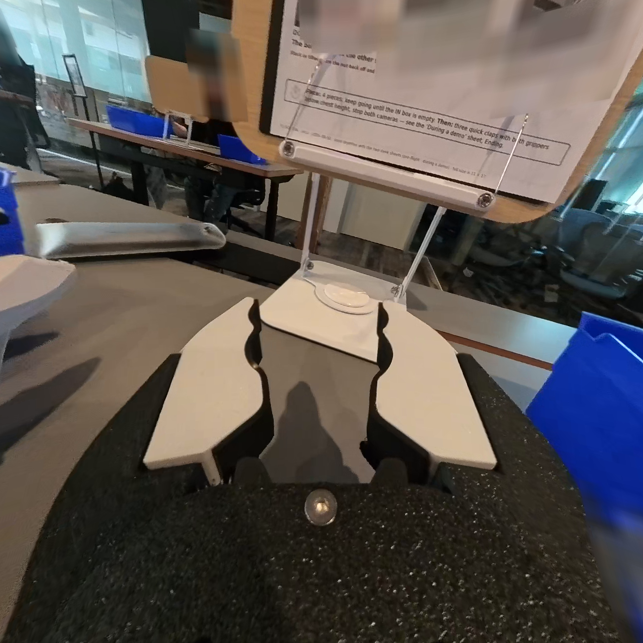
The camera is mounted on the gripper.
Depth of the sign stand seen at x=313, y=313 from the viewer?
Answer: 32 cm.
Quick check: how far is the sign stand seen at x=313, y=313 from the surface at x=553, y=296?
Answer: 349 cm.
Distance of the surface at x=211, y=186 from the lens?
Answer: 201 cm.
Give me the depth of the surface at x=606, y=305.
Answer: 253 cm.
